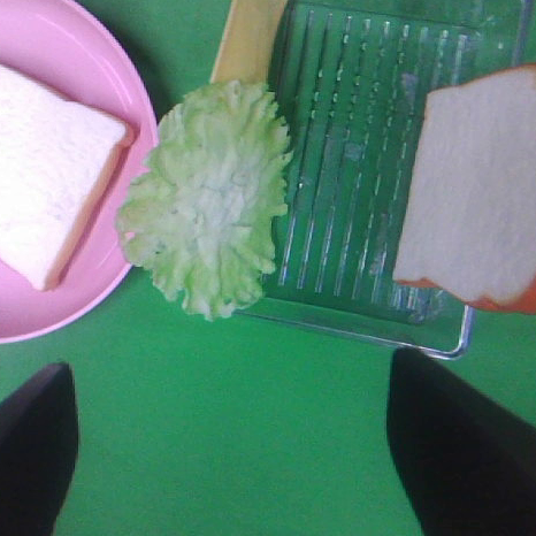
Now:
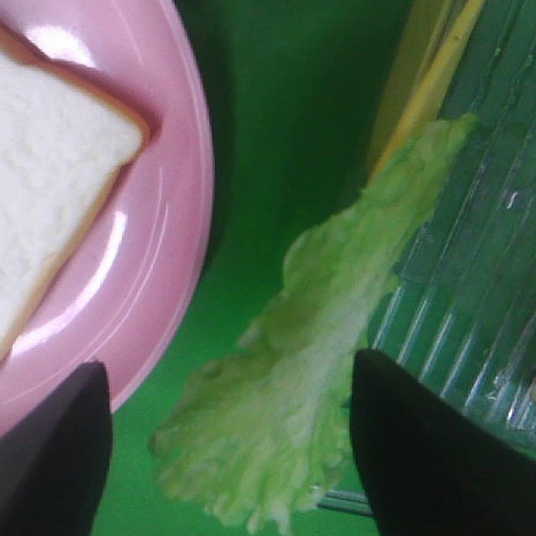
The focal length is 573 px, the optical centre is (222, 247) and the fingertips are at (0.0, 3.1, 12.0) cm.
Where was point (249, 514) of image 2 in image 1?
[181, 296]
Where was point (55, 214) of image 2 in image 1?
[85, 173]
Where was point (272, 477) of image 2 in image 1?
[193, 279]
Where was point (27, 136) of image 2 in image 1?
[69, 134]
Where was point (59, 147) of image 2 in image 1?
[85, 138]
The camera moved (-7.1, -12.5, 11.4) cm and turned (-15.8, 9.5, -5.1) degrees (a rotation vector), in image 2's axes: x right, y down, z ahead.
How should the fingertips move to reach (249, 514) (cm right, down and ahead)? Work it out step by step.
In image 1: (181, 296)
Lens distortion: small
Corrected for the turn = (181, 296) rotated by (15.8, -9.5, 5.1) degrees = (84, 127)
Shift in y = 127 - 514 = -387 px
Pixels from centre = 127 - 247 = -120 px
Depth = (focal length * move down - pixels from centre * move ahead) / shift = (573 * (-12.5) - (-120) * 11.4) / (-387) = (-7162.5 - (-1368)) / (-387) = -5794.5 / (-387) = 15.0 cm
Right of the camera = (x - centre x) * depth / focal length = (249 - 222) * 15.0 / 573 = 0.7 cm
Down from the camera = (y - centre y) * depth / focal length = (514 - 247) * 15.0 / 573 = 7.0 cm
Offset = (right, down, depth) - fingertips = (0.7, 7.0, 15.0) - (0.0, 3.1, 12.0) = (0.7, 3.9, 3.0) cm
Between the fingers? no
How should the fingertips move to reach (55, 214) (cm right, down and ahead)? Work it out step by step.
In image 1: (85, 173)
Lens distortion: small
Corrected for the turn = (85, 173) rotated by (15.8, -9.5, 5.1) degrees = (-22, -27)
Shift in y = -27 - 214 = -241 px
Pixels from centre = -27 - 247 = -274 px
Depth = (focal length * move down - pixels from centre * move ahead) / shift = (573 * (-12.5) - (-274) * 11.4) / (-241) = (-7162.5 - (-3123.6)) / (-241) = -4038.9 / (-241) = 16.8 cm
Right of the camera = (x - centre x) * depth / focal length = (55 - 222) * 16.8 / 573 = -4.9 cm
Down from the camera = (y - centre y) * depth / focal length = (214 - 247) * 16.8 / 573 = -1.0 cm
Offset = (right, down, depth) - fingertips = (-4.9, -1.0, 16.8) - (0.0, 3.1, 12.0) = (-4.9, -4.1, 4.8) cm
Between the fingers? no
